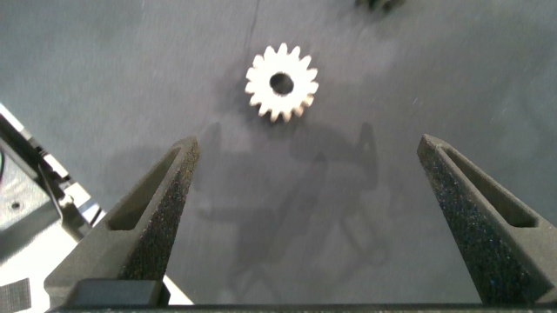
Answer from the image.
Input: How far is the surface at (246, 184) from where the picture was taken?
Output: It's about 207 mm away.
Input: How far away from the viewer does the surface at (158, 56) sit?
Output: Looks like 182 mm.
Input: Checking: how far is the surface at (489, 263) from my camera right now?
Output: I'd estimate 79 mm.
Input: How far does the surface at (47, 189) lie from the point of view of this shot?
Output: Estimated at 274 mm.
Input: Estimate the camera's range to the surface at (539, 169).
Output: I'd estimate 206 mm.
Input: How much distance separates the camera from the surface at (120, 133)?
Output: Looks like 195 mm.
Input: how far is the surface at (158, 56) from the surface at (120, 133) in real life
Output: approx 60 mm
